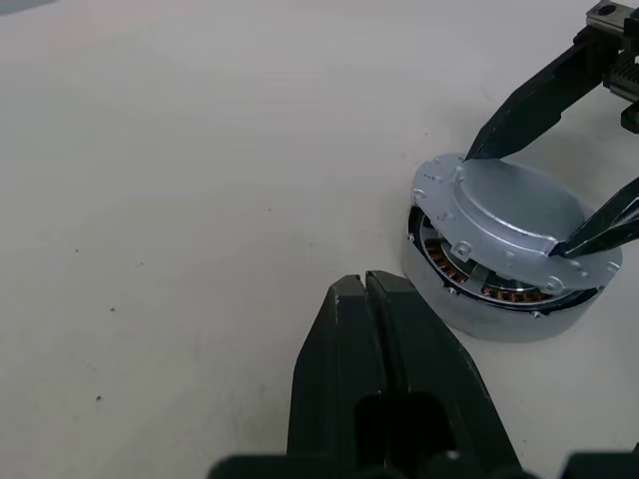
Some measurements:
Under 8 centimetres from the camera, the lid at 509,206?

no

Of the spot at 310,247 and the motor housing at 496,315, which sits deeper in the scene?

the spot at 310,247

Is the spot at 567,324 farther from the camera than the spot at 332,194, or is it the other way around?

the spot at 332,194

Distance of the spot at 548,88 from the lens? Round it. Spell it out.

eighteen centimetres

